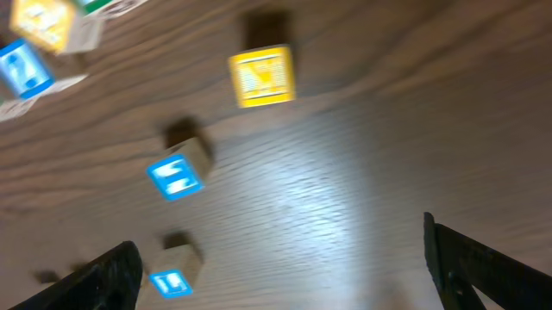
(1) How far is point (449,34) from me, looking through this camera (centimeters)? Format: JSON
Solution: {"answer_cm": 16.6}
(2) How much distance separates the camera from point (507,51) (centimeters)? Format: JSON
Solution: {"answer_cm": 16.6}
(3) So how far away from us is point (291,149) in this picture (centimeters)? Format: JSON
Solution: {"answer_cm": 20.8}
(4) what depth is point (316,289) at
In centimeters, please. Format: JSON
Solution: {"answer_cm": 26.8}
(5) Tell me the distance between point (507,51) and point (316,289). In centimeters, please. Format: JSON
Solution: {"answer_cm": 23.9}
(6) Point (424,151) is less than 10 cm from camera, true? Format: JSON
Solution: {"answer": false}
